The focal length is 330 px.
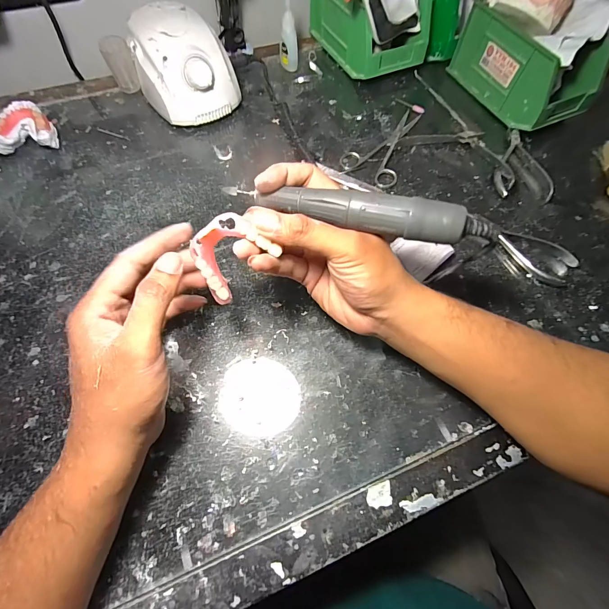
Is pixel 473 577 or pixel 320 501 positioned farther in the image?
pixel 473 577

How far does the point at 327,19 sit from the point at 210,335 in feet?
1.639

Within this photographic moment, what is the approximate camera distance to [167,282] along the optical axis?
0.687 ft

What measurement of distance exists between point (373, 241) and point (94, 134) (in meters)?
0.401

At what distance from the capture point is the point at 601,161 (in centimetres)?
41.7

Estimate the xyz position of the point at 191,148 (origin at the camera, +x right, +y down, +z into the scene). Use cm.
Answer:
(-14.1, -19.4, 41.1)

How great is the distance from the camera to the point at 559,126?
0.464 meters

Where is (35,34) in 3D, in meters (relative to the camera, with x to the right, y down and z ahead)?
(-0.334, -0.335, 0.410)

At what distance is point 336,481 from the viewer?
0.835 ft

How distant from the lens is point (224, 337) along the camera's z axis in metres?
0.302

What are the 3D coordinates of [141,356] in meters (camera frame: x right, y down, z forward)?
(-0.095, 0.030, 0.191)

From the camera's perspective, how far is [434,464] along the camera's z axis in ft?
0.865

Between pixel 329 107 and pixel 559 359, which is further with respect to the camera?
pixel 329 107

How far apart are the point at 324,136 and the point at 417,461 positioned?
0.385 metres

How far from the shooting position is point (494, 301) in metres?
0.330

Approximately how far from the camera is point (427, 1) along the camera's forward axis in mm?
427

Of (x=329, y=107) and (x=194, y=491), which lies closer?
(x=194, y=491)

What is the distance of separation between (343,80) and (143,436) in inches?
20.49

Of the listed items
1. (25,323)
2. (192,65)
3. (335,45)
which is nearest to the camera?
(25,323)

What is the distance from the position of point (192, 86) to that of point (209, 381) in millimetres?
345

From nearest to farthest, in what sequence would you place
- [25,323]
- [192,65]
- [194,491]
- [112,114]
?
[194,491] < [25,323] < [192,65] < [112,114]

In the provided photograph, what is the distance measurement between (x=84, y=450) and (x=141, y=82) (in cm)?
43.6

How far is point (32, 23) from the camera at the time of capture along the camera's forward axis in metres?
0.400
